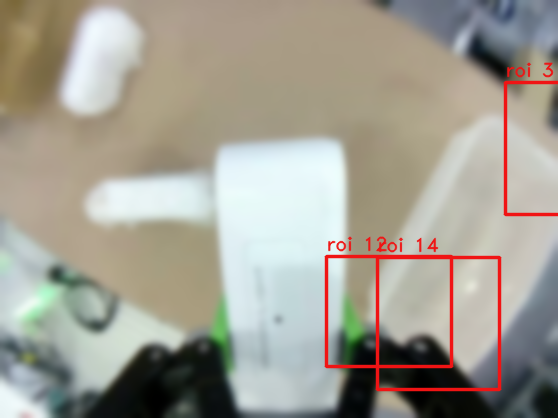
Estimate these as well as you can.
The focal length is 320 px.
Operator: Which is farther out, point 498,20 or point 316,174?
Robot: My answer is point 498,20.
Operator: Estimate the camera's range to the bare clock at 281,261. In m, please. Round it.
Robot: About 0.11 m from the camera.
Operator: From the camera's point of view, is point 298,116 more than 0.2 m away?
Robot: Yes
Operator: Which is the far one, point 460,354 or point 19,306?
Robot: That would be point 19,306.
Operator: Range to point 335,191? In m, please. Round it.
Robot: It's roughly 0.10 m from the lens.
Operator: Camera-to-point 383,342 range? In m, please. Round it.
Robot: Depth: 0.10 m.
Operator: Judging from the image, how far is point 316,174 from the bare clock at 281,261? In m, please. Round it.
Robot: The distance is about 0.03 m.
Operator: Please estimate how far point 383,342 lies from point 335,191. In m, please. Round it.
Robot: Roughly 0.06 m.
